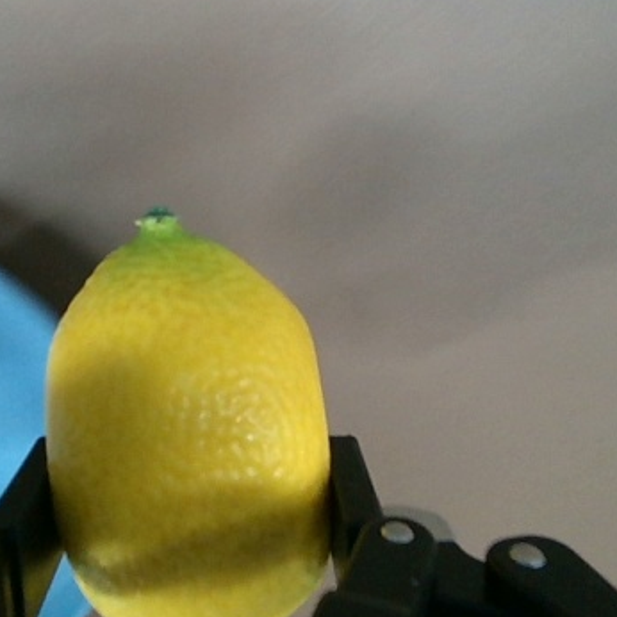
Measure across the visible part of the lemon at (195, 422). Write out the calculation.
Physical span ≈ 5.6 cm
Edges: (49, 422), (325, 422)
Span in pixels = 325 - 49 = 276 px
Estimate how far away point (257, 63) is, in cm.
22.8
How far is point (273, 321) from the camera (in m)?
0.144
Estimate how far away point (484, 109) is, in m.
0.231
